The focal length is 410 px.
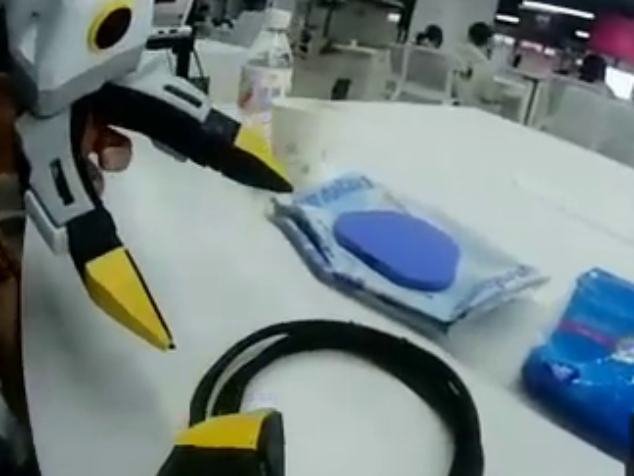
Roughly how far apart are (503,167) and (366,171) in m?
0.245

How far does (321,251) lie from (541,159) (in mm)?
565

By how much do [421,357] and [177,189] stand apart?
11.89 inches

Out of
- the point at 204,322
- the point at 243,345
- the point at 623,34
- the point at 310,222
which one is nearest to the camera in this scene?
the point at 243,345

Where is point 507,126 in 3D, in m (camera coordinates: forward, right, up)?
(0.948, 0.473, 0.289)

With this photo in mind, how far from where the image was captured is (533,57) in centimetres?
324.1

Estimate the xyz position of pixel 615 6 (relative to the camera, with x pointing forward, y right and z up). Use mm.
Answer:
(3195, 3079, 2650)

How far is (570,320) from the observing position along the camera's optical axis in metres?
0.196

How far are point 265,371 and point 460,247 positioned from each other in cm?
18.3

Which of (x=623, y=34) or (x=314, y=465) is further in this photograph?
(x=623, y=34)

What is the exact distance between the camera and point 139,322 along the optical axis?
0.164 m

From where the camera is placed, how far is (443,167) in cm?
55.1

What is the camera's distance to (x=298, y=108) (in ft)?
1.275

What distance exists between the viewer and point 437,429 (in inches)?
7.07

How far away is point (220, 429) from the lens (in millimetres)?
97

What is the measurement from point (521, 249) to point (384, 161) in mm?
246

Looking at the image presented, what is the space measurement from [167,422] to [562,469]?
0.188m

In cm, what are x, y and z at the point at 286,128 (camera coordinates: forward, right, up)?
(39.6, -3.3, 10.4)

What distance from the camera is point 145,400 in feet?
0.609

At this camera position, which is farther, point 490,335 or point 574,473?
point 490,335

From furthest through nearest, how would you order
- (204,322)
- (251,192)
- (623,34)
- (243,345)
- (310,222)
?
(623,34) > (251,192) > (310,222) > (204,322) > (243,345)

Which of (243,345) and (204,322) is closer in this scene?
(243,345)

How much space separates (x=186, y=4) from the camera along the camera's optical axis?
671 millimetres
